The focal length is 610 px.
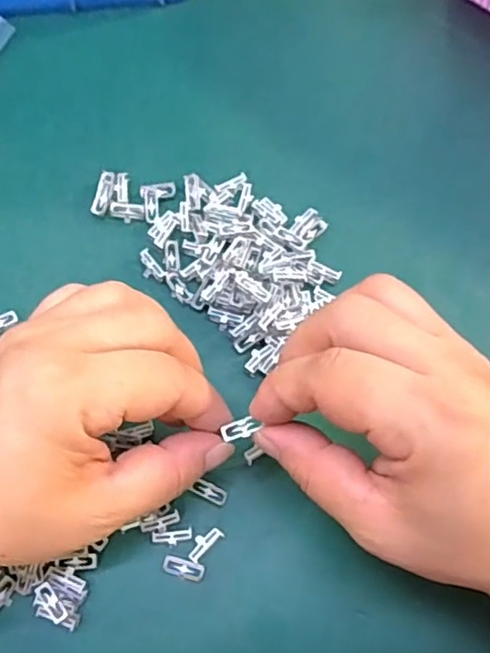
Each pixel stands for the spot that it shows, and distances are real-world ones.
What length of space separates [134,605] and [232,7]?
1.024 feet

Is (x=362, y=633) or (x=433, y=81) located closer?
(x=362, y=633)

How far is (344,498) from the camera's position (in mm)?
201

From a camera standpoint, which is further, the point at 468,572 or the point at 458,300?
the point at 458,300

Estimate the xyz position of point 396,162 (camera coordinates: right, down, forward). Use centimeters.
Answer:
(7.5, -8.0, 32.3)

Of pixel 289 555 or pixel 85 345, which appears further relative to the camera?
pixel 289 555

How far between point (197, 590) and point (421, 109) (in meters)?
0.263

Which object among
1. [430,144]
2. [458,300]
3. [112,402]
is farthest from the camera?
[430,144]

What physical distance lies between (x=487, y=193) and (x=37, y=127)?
22.7cm

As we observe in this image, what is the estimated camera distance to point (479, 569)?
18.4 centimetres

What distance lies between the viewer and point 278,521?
0.248m

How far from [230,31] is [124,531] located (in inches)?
10.52

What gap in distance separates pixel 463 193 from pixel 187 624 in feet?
0.791

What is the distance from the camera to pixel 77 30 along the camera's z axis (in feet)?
1.156

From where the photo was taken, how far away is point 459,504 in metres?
0.174

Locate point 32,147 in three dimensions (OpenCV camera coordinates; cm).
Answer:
(-10.6, -8.8, 32.2)

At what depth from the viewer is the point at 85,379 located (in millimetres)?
182

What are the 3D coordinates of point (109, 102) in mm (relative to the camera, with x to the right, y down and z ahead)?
(-70, -112, 334)

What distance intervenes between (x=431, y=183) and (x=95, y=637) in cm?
26.1

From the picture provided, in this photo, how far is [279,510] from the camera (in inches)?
9.83

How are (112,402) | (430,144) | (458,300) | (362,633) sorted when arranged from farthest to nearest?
(430,144)
(458,300)
(362,633)
(112,402)

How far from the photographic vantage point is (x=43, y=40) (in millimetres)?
349

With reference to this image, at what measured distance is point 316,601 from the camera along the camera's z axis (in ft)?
0.776
